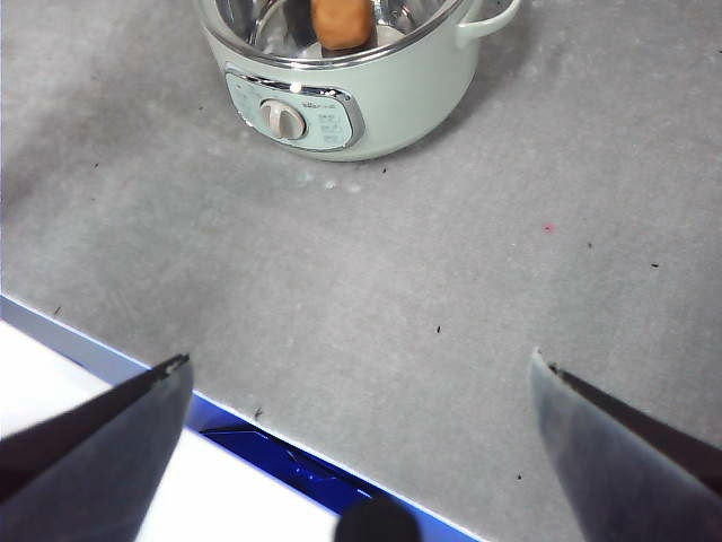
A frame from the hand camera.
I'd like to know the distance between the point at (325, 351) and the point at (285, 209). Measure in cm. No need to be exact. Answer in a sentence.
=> That's roughly 14 cm.
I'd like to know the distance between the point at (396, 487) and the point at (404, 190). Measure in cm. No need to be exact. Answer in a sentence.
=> That's roughly 26 cm.
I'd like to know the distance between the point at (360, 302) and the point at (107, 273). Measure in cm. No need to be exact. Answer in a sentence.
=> That's roughly 24 cm.
